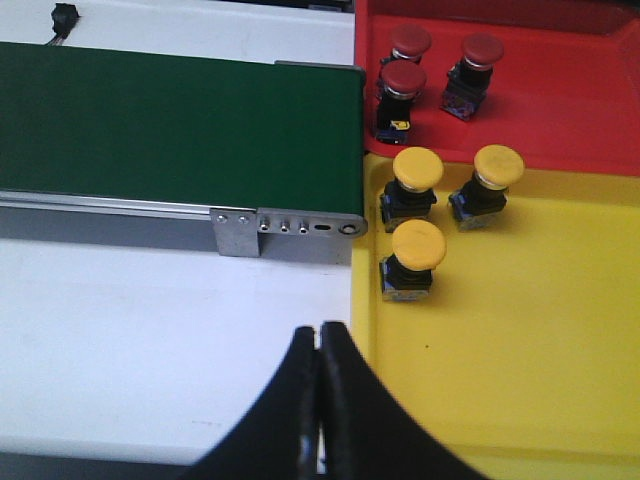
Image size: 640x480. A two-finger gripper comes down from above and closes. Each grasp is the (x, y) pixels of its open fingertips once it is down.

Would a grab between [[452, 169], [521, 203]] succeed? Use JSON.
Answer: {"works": true}

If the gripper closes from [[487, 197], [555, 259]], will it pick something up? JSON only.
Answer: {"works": false, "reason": "finger_hits_object"}

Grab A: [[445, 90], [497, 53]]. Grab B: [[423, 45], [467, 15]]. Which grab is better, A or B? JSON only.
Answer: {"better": "A", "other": "misses"}

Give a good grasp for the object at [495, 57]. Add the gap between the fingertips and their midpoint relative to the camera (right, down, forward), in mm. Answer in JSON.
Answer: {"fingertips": [[442, 62], [503, 81]], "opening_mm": 59, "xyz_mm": [146, -147, 466]}

